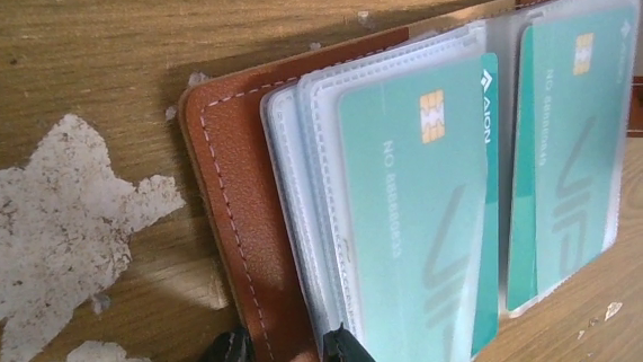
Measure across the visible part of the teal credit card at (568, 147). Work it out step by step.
Actual span: about 8.3 cm
Opposite edges: (556, 284), (580, 16)
Span in the image = sqrt((580 - 556)^2 + (284 - 16)^2) = 269 px
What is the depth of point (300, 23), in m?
0.09
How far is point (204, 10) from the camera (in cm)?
7.9
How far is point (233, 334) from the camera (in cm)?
9.0
